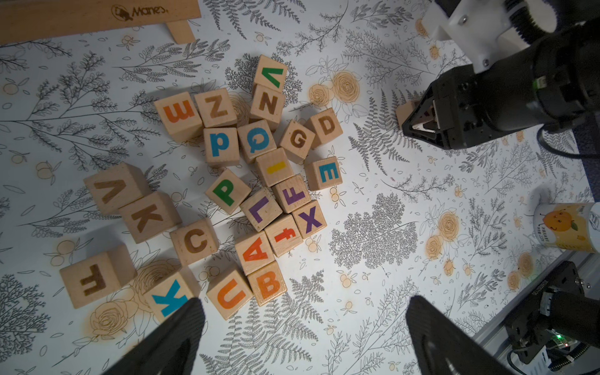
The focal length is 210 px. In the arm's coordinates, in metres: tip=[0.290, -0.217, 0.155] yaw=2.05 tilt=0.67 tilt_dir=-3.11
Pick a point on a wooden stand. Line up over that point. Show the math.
Wooden stand: at (97, 16)
Spot straight below the gripper: (265, 258)
Offset right in the image ≈ -0.130 m
Offset up in the image ≈ 0.175 m
Image right, in the arm's axes = (cos(yaw), sin(yaw)) = (cos(2.05), sin(2.05)) = (-0.461, 0.887)
Image up, in the arm's axes = (-sin(yaw), cos(yaw)) = (-0.887, -0.461)
Move = offset right × image right + offset up × image up = -0.130 × (-0.461, 0.887) + 0.175 × (-0.887, -0.461) = (-0.095, -0.196) m
Goal = tip + move = (0.290, -0.217) + (-0.095, -0.196) = (0.195, -0.413) m
Distance to move = √((-0.095)² + (-0.196)²) = 0.218 m
Lined up before the move (within 0.02 m)? 0.218 ≥ 0.02, so no
